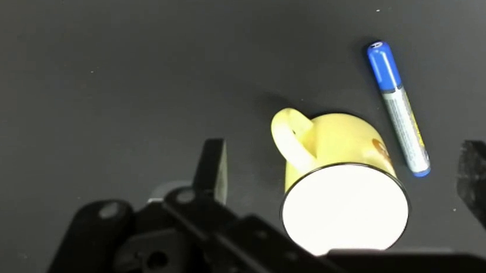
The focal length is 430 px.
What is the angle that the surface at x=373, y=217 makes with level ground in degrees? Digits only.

7

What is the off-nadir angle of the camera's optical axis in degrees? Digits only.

32

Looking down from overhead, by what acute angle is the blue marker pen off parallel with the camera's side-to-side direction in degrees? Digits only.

64

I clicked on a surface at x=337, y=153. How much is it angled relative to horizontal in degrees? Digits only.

87

